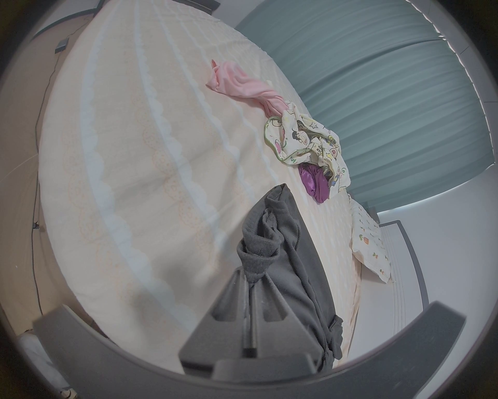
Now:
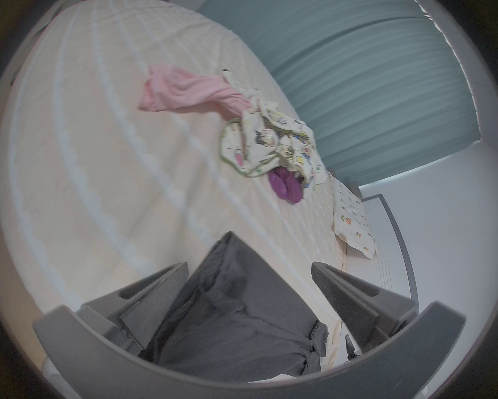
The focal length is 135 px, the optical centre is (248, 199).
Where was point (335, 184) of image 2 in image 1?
[354, 205]
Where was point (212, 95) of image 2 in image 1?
[261, 93]
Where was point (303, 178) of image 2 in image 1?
[331, 174]
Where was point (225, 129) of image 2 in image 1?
[268, 122]
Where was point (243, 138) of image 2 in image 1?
[282, 131]
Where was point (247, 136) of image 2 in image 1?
[286, 130]
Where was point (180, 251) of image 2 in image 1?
[227, 194]
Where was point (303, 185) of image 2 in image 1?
[330, 183]
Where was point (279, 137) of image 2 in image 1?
[310, 139]
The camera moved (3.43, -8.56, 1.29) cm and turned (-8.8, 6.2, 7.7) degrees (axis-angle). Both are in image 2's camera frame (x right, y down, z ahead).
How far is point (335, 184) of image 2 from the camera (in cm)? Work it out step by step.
Same point in image 1: (354, 205)
Lens distortion: too large to triangulate
Depth ≈ 102.1 cm
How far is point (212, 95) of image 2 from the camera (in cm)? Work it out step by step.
Same point in image 1: (261, 93)
Lens distortion: too large to triangulate
Depth ≈ 19.8 cm
